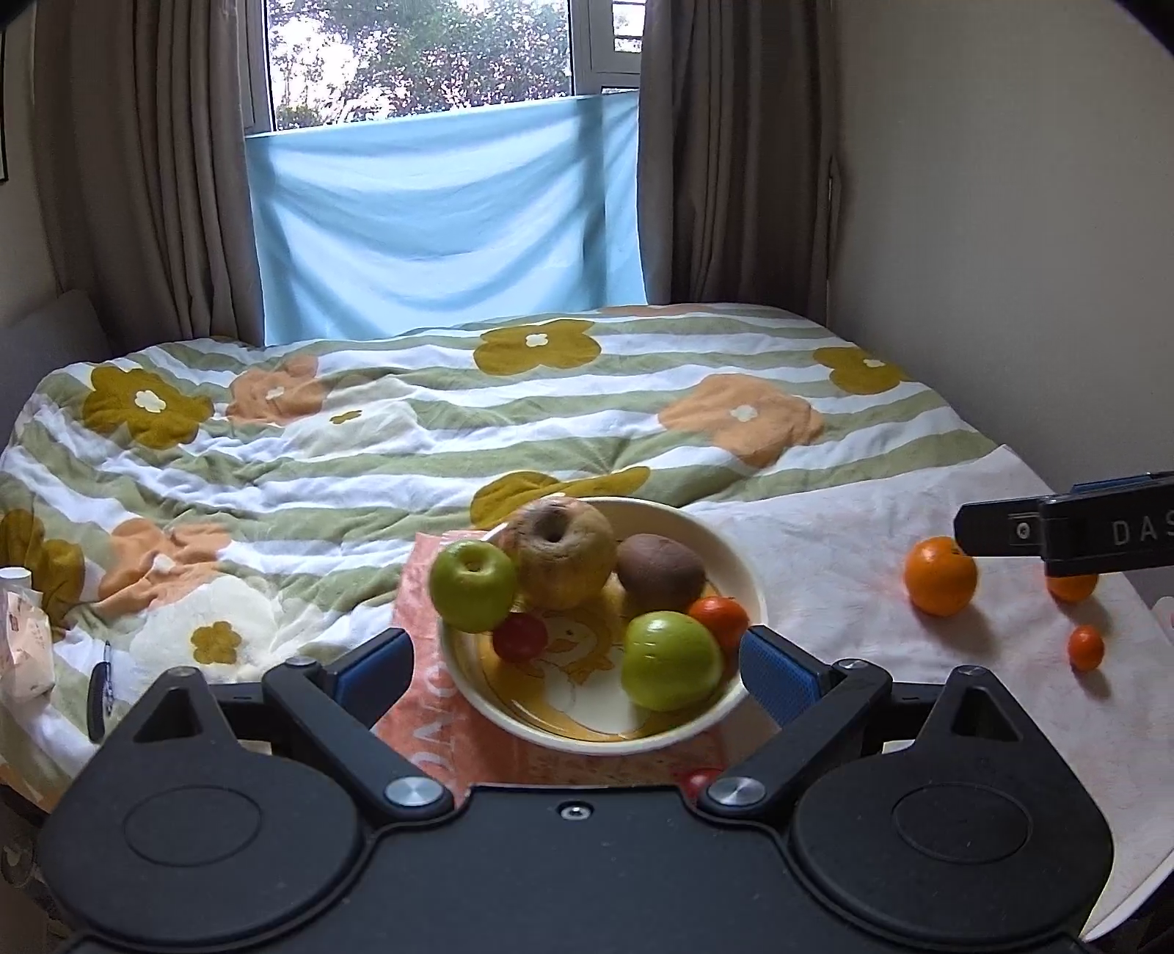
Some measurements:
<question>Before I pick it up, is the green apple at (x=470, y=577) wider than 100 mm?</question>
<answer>no</answer>
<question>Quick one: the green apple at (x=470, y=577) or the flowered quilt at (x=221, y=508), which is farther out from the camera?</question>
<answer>the flowered quilt</answer>
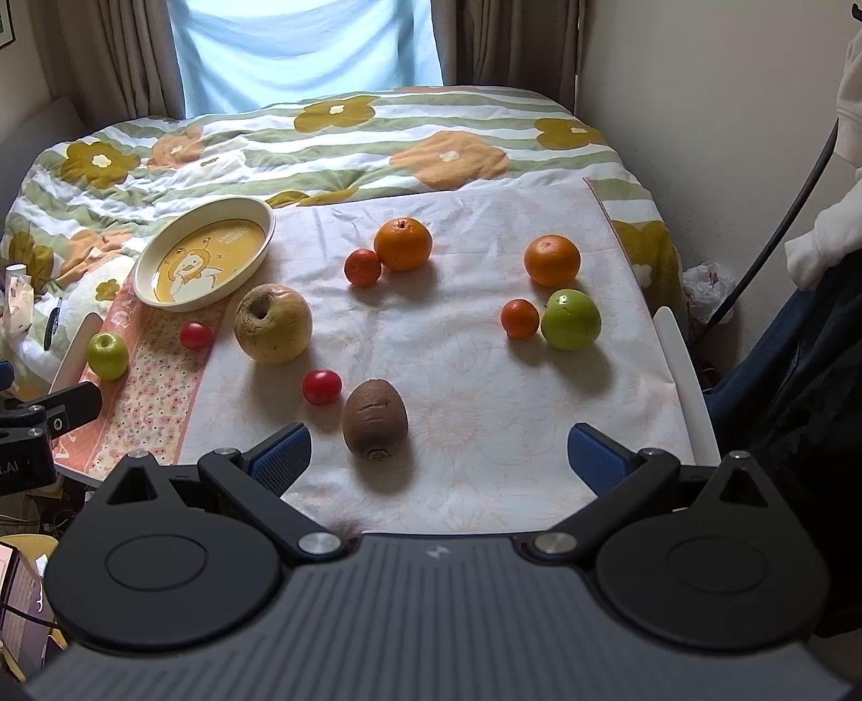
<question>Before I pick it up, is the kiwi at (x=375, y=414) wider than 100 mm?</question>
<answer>no</answer>
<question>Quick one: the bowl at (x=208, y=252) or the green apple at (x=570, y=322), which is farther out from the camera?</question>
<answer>the bowl</answer>
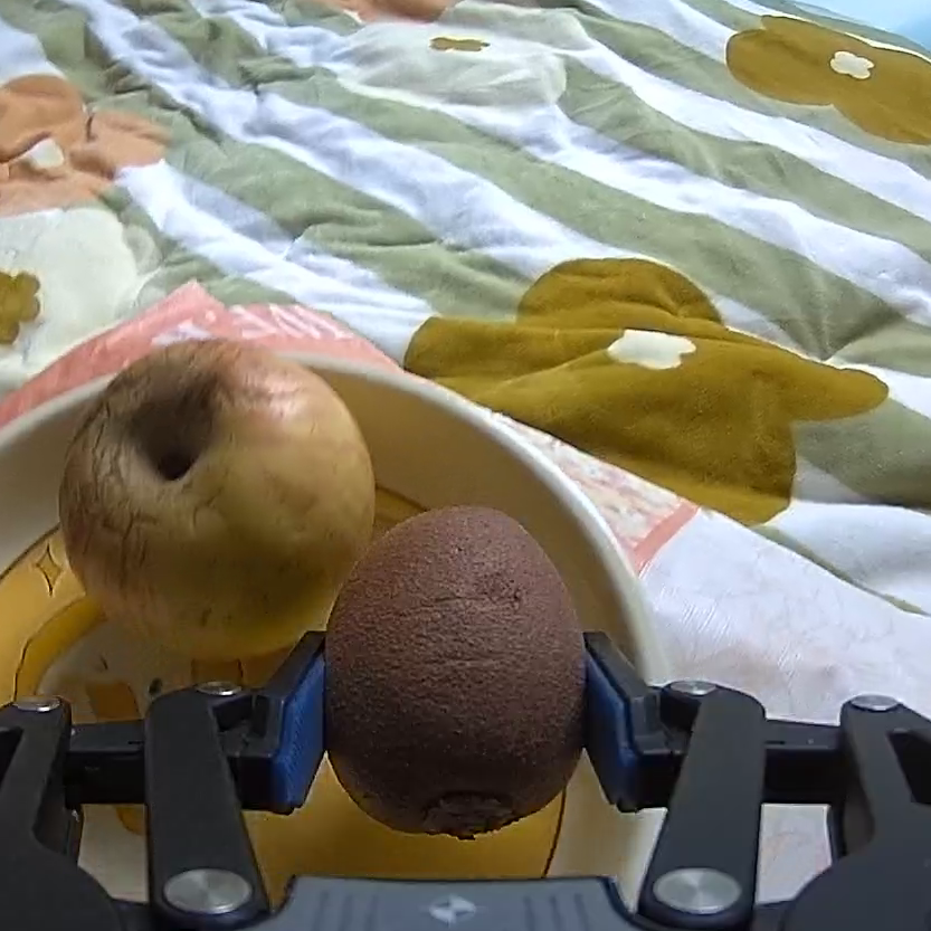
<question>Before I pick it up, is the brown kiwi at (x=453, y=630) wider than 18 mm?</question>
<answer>yes</answer>
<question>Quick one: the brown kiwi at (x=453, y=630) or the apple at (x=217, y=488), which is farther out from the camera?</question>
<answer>the apple</answer>
